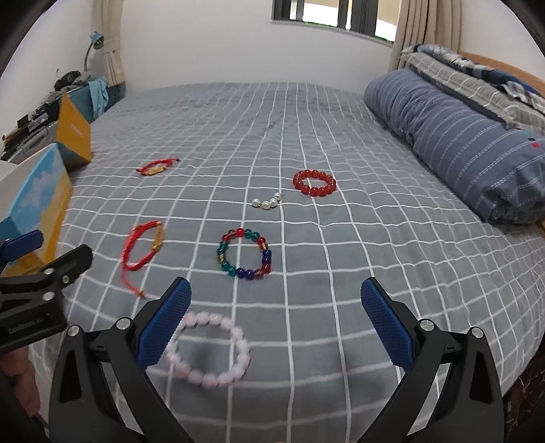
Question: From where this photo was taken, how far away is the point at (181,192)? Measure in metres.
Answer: The camera is 0.293 metres from the point at (181,192).

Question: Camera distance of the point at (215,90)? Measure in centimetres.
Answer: Approximately 88.4 centimetres.

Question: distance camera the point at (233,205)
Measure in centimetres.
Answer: It's 28.2 centimetres away.

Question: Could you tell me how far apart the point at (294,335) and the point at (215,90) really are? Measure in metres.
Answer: About 1.106 metres.

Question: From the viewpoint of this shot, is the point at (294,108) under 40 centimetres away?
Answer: No

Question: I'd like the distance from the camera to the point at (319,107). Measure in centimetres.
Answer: About 80.3 centimetres from the camera.

